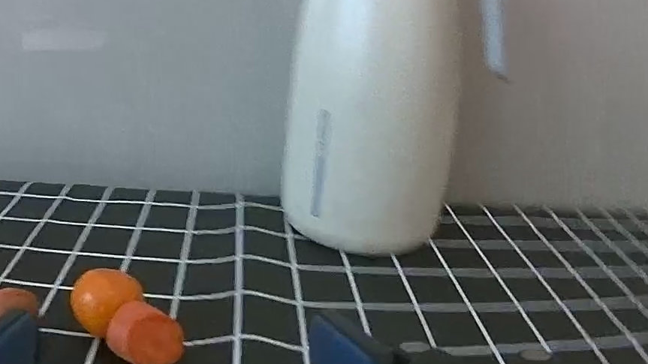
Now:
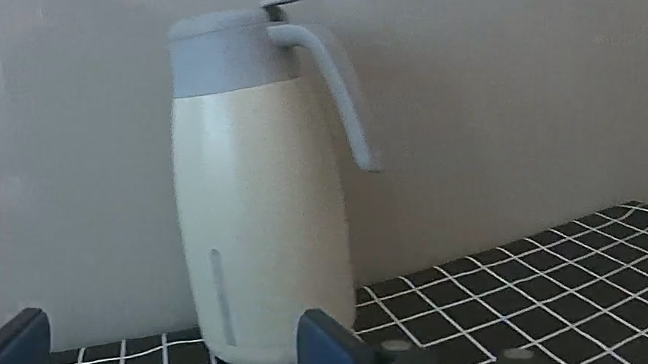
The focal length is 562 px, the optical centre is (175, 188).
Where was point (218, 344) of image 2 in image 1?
[299, 213]
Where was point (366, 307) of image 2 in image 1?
[446, 225]
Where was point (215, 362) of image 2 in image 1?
[290, 232]
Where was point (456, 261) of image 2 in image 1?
[533, 206]
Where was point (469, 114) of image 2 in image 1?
[579, 67]
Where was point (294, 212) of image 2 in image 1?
[413, 95]
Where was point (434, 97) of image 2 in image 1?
[551, 38]
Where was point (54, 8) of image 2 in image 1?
out of view
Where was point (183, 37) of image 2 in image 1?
out of view
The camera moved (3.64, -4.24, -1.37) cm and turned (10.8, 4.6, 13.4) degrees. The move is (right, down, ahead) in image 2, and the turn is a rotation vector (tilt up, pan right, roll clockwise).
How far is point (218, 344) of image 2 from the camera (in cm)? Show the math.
Match in image 1: (299, 213)
Lens distortion: small
Corrected for the turn = (299, 213) rotated by (-10.8, -4.6, -13.4) degrees = (270, 294)
Shift in x = 270 - 218 = 52 px
Pixels from centre = 270 - 175 = 95 px
Depth = (focal length · move right - pixels from centre · move ahead) / shift = (562 · 3.64 - 95 · (-1.37)) / 52 = (2045.68 - (-130.15)) / 52 = 2175.83 / 52 = 41.8 cm
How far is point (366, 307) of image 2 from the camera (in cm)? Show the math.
Match in image 1: (446, 225)
Lens distortion: too large to triangulate
Estimated depth ≈ 45.8 cm
